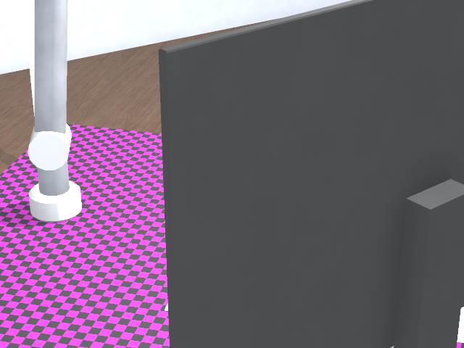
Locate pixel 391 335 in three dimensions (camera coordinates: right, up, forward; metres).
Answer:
(0.137, -0.138, 0.841)

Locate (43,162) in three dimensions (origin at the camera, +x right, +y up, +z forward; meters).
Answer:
(-0.248, 0.016, 1.297)

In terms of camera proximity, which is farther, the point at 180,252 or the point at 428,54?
the point at 428,54

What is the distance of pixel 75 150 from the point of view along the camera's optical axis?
5.077ft

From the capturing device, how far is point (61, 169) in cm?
131.8

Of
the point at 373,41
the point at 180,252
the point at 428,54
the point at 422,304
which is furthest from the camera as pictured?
the point at 422,304

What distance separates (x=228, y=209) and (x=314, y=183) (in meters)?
0.080

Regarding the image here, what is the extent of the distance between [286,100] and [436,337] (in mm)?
294

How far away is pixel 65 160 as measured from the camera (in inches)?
51.11

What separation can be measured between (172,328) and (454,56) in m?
0.306

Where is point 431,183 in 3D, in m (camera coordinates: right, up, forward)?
(0.163, -0.007, 0.802)

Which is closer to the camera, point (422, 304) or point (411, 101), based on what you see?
point (411, 101)

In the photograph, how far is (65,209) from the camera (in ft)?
4.355

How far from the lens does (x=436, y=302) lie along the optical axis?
819mm

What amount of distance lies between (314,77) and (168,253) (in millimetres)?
155

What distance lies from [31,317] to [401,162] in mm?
542

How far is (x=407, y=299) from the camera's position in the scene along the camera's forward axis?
2.679 feet

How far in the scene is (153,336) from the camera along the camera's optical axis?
109.4 cm

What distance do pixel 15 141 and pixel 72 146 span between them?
1626 millimetres

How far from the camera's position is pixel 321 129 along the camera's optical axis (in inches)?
27.26

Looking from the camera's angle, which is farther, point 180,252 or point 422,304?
point 422,304

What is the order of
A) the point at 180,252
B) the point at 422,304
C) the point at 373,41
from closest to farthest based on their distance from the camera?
the point at 180,252
the point at 373,41
the point at 422,304

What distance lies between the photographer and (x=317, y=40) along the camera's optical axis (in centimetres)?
66.0
